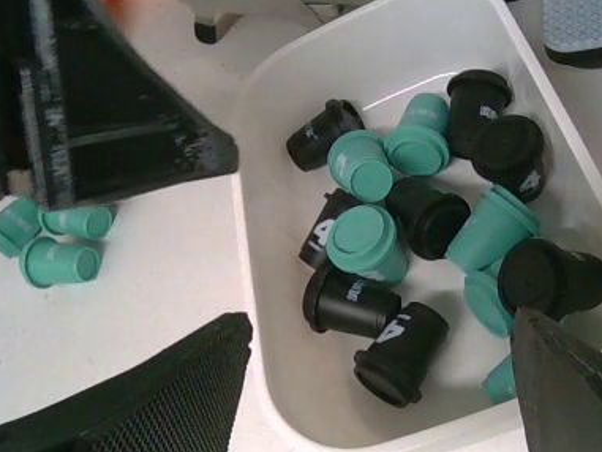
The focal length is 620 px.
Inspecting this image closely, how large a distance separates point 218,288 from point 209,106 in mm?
161

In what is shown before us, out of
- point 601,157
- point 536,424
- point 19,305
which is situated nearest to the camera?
point 536,424

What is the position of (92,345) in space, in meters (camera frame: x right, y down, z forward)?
(-0.132, 0.077, 0.412)

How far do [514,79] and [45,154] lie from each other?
22.9 cm

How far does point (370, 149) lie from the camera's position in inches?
13.25

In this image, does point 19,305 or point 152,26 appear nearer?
point 19,305

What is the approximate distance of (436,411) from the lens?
279 millimetres

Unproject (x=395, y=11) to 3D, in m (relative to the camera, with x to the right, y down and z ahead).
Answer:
(0.054, -0.120, 0.351)

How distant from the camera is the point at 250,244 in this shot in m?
0.304

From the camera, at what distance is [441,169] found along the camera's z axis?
1.116 feet

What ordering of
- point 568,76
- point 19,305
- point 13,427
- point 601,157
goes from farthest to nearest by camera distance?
point 19,305
point 568,76
point 601,157
point 13,427

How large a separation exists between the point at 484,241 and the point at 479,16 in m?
0.127

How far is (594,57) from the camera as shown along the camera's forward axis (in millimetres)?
296

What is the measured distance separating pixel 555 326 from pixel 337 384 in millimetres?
197

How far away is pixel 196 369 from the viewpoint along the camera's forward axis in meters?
0.114

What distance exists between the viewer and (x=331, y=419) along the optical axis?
0.916 feet

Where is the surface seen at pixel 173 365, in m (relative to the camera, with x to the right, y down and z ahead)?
(-0.022, 0.024, 0.108)

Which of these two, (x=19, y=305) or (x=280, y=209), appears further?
(x=19, y=305)

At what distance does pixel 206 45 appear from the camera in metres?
0.523

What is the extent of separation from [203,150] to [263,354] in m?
0.088

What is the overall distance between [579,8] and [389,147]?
0.391ft

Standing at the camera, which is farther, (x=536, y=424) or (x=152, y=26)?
(x=152, y=26)

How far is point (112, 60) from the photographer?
0.744 ft
